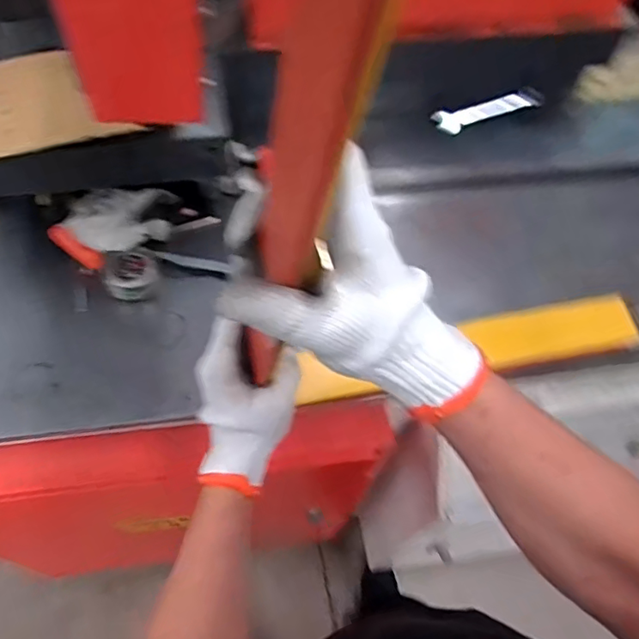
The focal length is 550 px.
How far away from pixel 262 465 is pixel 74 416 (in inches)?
11.63

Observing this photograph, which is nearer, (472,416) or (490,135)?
(472,416)

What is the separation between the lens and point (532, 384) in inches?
30.83

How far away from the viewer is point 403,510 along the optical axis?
4.053 feet

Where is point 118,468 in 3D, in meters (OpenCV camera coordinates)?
(-0.263, 0.195, 0.677)

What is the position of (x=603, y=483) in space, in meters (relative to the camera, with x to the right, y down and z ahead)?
(0.159, 0.094, 0.316)

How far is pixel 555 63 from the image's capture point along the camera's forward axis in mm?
904

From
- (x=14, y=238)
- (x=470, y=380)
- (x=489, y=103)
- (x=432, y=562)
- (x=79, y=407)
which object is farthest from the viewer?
(x=432, y=562)

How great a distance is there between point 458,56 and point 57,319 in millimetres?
694

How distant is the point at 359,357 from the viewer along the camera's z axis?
282 millimetres

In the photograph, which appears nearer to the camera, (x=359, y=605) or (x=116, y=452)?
(x=116, y=452)

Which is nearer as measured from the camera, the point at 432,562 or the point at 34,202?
the point at 34,202

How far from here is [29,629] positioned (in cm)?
121.0

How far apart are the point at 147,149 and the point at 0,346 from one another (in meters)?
0.294

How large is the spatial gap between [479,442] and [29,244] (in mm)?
657

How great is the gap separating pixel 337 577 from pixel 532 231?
0.992m

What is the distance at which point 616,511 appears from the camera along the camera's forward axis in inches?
12.13

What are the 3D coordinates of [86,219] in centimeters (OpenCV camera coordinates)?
(-30.2, -12.7, 70.0)

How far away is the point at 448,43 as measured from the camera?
2.878ft

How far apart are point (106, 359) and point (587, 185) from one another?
2.385 ft

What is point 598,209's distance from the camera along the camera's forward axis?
82.7cm

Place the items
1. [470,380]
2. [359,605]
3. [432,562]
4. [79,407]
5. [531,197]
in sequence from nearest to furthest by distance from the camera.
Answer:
[470,380] → [79,407] → [531,197] → [432,562] → [359,605]

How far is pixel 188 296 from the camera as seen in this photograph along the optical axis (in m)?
0.682
